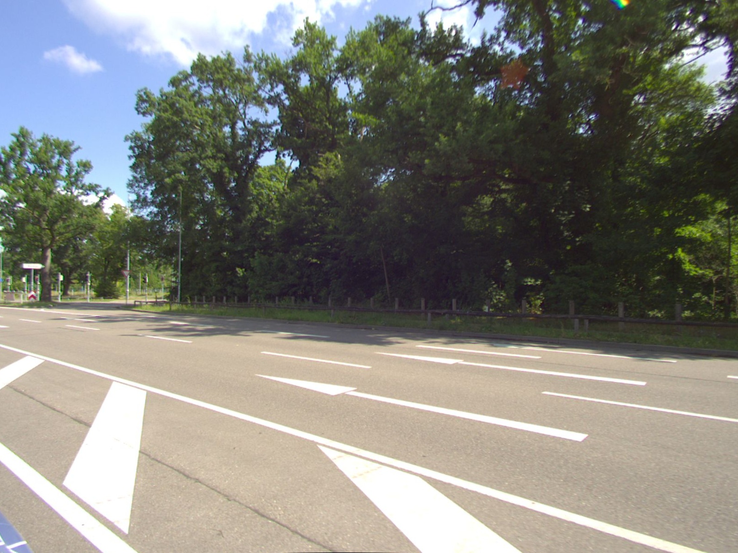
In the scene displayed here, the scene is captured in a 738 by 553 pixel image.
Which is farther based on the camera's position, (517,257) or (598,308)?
(517,257)

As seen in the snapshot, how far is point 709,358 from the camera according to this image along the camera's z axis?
10.2m

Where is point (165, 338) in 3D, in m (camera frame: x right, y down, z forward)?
(-5.99, 1.79, 13.22)

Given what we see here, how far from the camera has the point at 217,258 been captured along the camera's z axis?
119ft

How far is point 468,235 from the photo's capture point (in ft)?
81.2

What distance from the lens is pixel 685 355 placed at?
1035cm

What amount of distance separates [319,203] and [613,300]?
757 inches

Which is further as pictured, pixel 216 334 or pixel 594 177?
pixel 594 177

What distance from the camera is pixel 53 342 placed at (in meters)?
12.3

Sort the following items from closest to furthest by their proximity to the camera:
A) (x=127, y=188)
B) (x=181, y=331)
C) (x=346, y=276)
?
(x=181, y=331), (x=346, y=276), (x=127, y=188)

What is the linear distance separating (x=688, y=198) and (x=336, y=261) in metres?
19.9

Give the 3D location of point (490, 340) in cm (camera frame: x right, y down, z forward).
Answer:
(352, 182, 1369)

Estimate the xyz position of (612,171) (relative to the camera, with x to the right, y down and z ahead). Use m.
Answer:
(13.05, -5.51, 25.45)

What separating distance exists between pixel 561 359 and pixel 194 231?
1287 inches

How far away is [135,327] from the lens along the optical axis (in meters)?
17.3

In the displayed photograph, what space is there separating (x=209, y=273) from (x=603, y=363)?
3292cm

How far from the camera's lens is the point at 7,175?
4254 cm

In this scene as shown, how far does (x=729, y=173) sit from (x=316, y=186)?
2161 cm

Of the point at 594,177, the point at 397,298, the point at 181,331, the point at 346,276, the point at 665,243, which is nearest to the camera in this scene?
the point at 181,331

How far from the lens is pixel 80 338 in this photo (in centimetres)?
1354

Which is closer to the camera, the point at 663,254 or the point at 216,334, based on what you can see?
the point at 216,334

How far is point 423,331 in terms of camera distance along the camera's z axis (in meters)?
15.8

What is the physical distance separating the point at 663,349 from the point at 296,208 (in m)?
22.3
